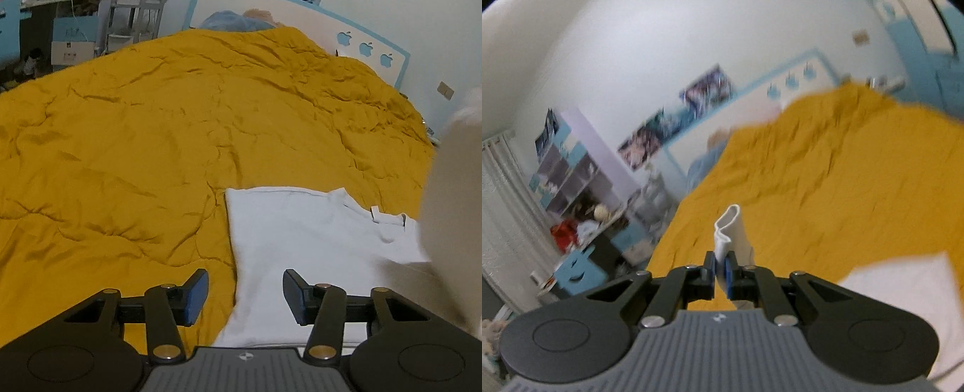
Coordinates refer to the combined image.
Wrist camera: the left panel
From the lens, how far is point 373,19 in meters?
1.279

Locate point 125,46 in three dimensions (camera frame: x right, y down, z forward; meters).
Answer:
(-0.648, -0.848, 1.222)

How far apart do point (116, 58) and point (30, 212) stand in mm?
555

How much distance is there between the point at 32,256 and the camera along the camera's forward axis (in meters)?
0.190

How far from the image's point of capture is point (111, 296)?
8.5cm

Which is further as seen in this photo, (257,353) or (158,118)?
(158,118)

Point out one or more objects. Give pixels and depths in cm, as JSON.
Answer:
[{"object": "mustard-yellow bed cover", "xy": [120, 145], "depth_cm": 34.9}, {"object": "white T-shirt", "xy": [301, 230], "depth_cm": 32.1}]

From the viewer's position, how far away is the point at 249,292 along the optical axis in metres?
0.231

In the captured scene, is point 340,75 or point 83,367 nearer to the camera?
point 83,367

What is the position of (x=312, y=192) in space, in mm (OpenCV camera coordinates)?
(108, -6, 396)

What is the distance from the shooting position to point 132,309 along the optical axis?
8.3cm

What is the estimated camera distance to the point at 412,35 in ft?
4.170

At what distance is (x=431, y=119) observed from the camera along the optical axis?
156.7 centimetres

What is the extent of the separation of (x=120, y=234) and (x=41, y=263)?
0.294ft

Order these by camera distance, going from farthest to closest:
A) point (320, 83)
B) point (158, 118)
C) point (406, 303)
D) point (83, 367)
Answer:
point (320, 83) → point (158, 118) → point (406, 303) → point (83, 367)

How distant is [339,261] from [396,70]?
1.721 m

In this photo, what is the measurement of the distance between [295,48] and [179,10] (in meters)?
0.844

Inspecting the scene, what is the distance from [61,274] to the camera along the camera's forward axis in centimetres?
18.9
